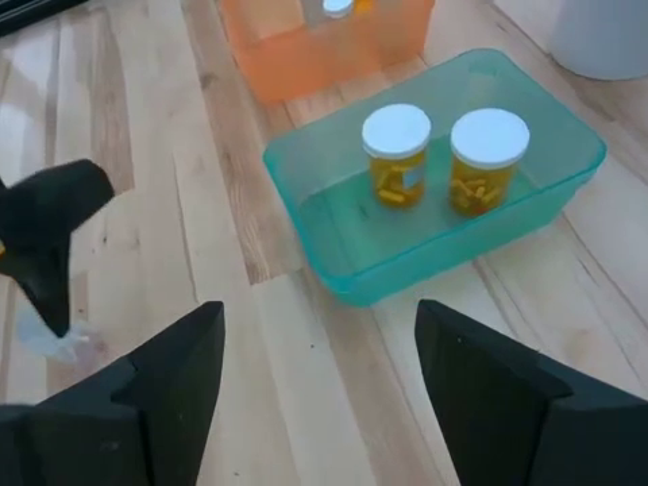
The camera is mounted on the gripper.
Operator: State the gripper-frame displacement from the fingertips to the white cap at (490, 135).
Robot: Right: 124 mm, up: 25 mm, forward: 187 mm
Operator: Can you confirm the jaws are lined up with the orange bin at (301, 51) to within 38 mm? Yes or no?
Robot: No
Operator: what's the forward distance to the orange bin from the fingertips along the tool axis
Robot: 329 mm
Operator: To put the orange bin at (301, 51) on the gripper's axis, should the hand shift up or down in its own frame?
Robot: Up
